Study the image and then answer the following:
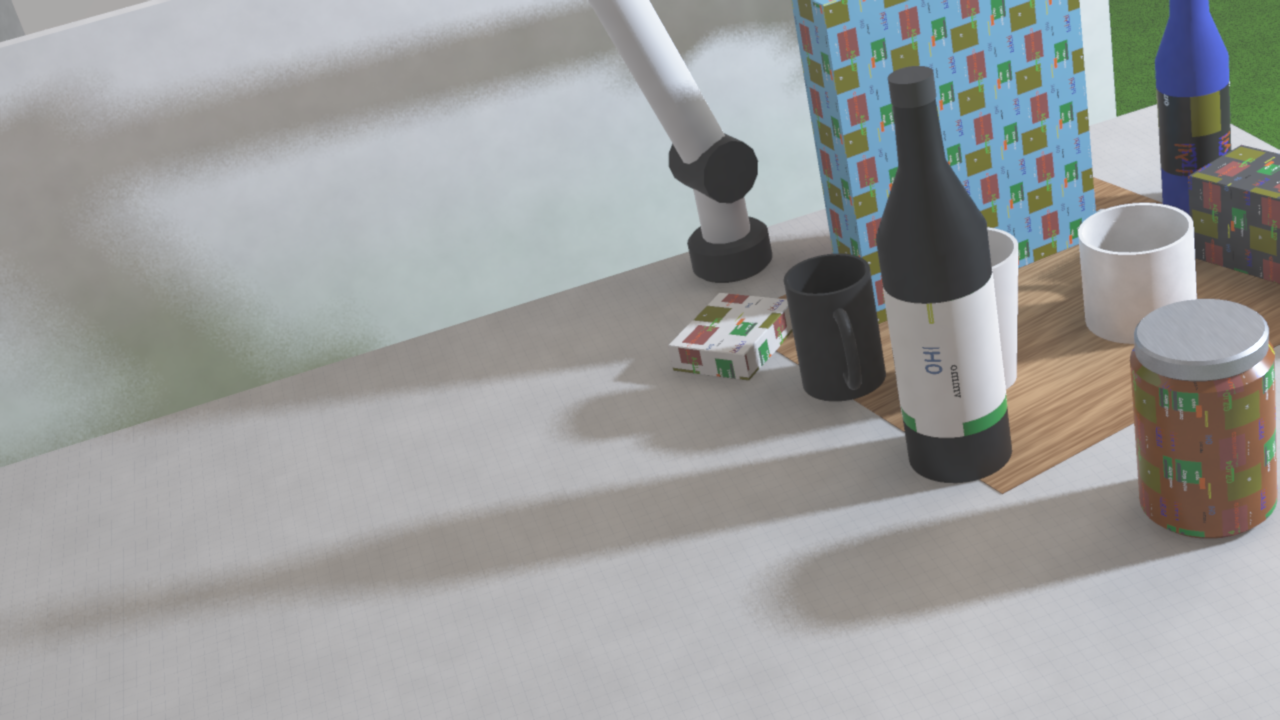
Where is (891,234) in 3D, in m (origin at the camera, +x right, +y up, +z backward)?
(0.170, 0.085, -1.131)

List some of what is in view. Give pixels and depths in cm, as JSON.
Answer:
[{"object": "mug", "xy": [1136, 274], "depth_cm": 128.7}, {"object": "bottle", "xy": [940, 300], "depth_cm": 113.3}]

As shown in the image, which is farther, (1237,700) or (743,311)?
(743,311)

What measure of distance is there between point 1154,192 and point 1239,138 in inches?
5.08

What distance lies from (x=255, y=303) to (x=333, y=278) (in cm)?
8.2

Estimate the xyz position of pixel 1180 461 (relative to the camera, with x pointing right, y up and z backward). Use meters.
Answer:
(0.347, -0.065, -1.071)

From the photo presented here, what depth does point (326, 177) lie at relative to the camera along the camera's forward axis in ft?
5.446

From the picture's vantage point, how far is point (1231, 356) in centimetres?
103.0

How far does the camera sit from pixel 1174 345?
105.3 cm

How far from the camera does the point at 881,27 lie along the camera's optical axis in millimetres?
1312

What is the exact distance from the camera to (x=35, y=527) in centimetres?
142.4

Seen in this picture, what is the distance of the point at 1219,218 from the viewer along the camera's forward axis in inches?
53.98

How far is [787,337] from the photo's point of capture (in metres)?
1.439

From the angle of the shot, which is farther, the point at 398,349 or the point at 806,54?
the point at 398,349

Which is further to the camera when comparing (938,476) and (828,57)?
(828,57)

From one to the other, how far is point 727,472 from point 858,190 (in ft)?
0.867

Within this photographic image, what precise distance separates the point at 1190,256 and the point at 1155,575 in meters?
0.323

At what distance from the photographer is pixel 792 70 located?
1.745 metres
